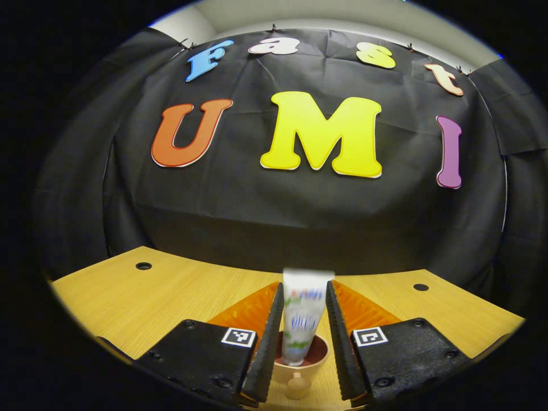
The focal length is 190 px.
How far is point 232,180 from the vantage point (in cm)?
47.9

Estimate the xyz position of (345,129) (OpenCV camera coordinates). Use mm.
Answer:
(185, -236, 428)

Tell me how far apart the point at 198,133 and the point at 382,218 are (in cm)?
60.7

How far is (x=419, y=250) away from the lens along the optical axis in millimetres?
423

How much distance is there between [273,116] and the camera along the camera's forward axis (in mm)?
470

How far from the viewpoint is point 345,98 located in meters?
0.43

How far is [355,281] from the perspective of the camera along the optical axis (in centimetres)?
42.1

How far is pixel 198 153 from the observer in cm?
49.2

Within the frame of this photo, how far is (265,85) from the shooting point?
0.48m

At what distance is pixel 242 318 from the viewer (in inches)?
3.33

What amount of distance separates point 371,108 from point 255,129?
351 millimetres

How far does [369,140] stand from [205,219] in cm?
51.1

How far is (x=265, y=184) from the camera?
466 mm

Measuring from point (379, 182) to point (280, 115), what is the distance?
1.135 feet

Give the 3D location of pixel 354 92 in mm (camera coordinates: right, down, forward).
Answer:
(228, -405, 424)

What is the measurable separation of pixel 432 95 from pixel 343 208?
640 millimetres

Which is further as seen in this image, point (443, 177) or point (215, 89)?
point (215, 89)

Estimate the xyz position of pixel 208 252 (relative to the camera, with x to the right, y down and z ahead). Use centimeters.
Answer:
(-19.5, 14.9, 49.3)

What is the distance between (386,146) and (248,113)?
0.42 metres
